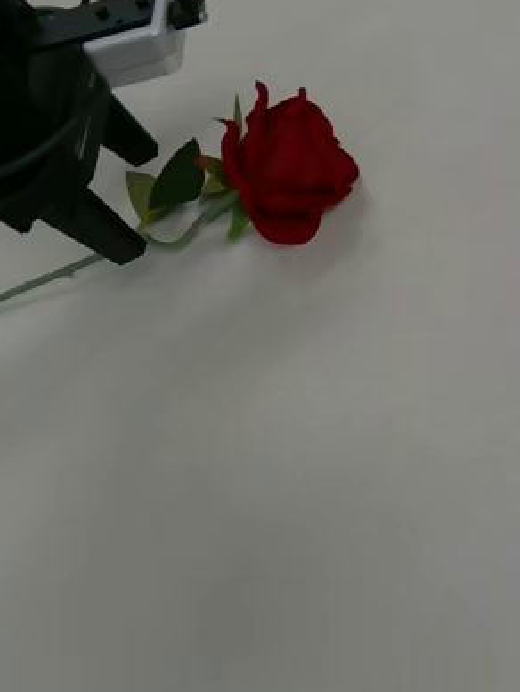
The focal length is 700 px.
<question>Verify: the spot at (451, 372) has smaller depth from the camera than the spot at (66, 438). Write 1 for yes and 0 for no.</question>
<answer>1</answer>
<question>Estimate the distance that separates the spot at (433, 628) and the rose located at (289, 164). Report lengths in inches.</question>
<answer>9.6 inches</answer>
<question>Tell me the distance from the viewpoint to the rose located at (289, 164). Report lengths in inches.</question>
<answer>14.9 inches</answer>
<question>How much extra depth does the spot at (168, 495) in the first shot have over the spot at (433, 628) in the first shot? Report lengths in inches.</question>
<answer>2.7 inches</answer>
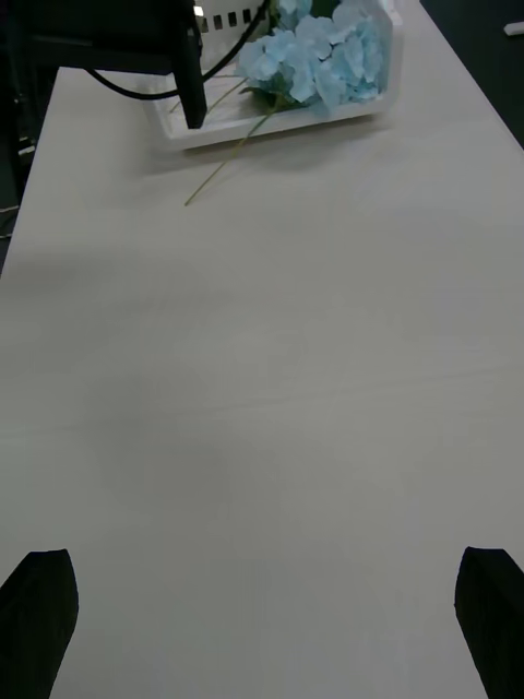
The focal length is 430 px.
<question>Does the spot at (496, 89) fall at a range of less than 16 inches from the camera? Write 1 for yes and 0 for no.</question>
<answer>0</answer>
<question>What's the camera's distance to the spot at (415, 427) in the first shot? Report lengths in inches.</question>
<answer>14.4 inches</answer>
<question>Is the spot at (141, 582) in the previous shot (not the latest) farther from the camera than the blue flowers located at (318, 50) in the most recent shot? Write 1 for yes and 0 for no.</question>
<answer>0</answer>
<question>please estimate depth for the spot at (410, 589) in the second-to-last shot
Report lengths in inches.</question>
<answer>13.5 inches</answer>
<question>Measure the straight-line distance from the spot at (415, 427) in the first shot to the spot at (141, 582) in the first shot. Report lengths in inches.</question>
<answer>6.8 inches</answer>
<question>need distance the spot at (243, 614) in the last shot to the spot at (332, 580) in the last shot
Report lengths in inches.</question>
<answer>3.0 inches</answer>
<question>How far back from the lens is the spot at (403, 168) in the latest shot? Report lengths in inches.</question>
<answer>23.1 inches</answer>
